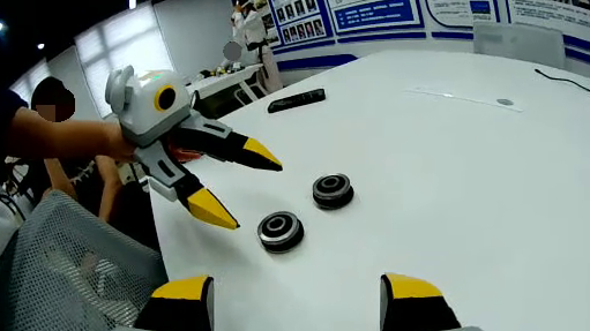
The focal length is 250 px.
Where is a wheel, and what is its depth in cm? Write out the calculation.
Position in the image: (279, 230)
Edges: (261, 241), (300, 221)
Apparent size = sqrt((300 - 261)^2 + (241 - 221)^2) = 44 px
True size ≈ 4.1 cm
Depth = focal length * true size / apparent size = 250 * 4.1 / 44 = 23.3 cm
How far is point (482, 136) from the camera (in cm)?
28.4
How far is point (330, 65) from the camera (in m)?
2.899
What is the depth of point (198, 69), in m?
3.692
